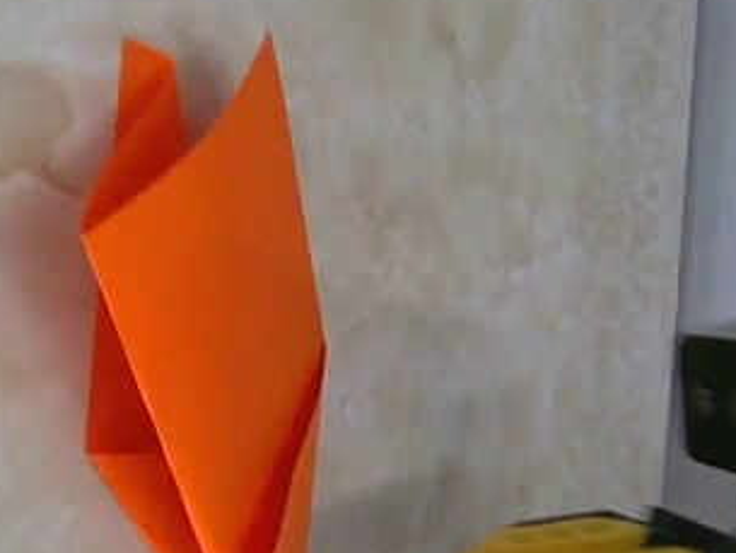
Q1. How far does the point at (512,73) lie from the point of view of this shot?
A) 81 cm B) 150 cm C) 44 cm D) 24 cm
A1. C)

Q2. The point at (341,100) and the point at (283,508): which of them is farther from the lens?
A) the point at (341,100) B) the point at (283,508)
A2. A)

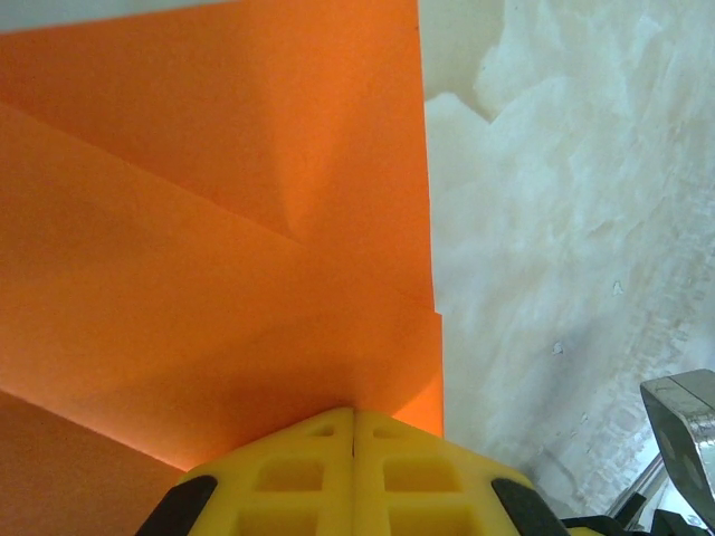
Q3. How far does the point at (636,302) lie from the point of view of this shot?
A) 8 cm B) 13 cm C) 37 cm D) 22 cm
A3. D)

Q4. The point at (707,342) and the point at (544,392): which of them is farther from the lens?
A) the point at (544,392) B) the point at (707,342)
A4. B)

